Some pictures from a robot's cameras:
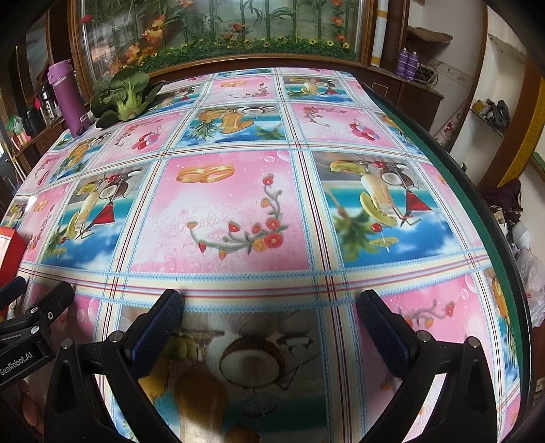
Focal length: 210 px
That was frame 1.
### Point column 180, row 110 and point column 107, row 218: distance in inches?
About 9.2 inches.

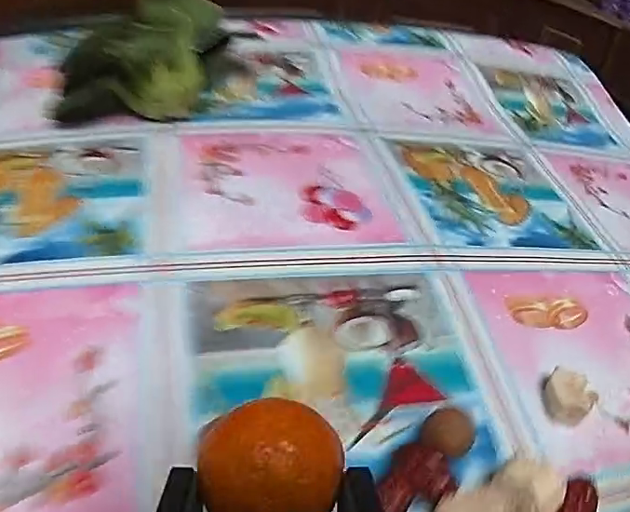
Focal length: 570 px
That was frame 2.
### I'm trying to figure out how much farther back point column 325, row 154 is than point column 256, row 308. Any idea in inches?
About 4.7 inches.

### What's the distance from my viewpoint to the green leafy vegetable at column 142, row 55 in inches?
About 13.6 inches.

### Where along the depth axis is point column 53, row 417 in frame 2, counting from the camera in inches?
About 8.0 inches.

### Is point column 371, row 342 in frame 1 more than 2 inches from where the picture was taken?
Yes.

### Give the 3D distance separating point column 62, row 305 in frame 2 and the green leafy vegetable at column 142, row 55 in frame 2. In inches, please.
About 7.2 inches.

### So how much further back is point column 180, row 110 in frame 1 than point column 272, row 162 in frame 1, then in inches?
About 3.9 inches.

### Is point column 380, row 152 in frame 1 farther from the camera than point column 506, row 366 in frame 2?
No.

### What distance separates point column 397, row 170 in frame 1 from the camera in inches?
About 7.4 inches.

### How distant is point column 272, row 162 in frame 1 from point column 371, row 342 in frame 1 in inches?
About 6.5 inches.

